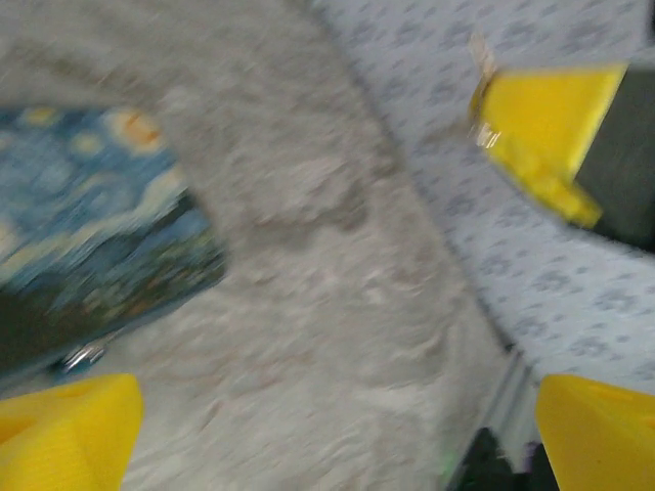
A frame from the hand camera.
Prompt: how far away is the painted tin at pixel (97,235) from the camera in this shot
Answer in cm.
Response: about 21.2 cm

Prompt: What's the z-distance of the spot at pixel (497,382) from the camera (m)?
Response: about 0.582 m

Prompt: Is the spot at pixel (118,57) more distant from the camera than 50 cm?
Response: no

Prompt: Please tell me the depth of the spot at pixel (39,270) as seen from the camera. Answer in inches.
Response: about 7.4 in

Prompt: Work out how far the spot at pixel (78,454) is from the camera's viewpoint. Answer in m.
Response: about 0.072 m

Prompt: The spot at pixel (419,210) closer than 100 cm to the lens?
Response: yes

